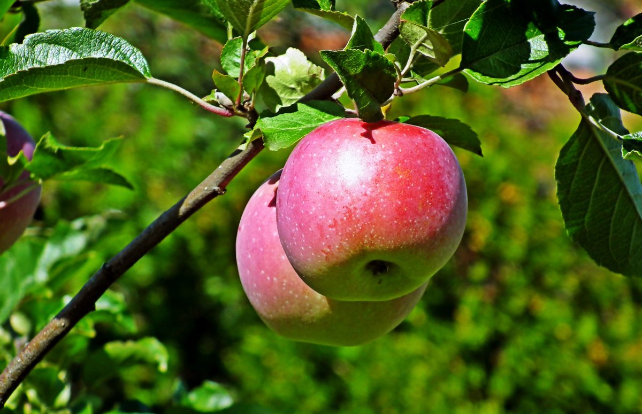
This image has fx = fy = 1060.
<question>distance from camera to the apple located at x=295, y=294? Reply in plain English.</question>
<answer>From the viewpoint of this photo, the apple located at x=295, y=294 is 41.8 cm away.</answer>
